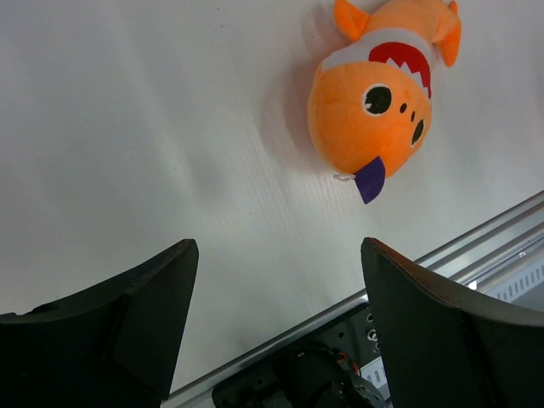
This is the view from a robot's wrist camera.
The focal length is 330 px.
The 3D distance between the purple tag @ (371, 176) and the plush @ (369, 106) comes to 5.4 cm.
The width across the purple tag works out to 2.6 cm.
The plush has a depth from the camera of 24.4 cm.
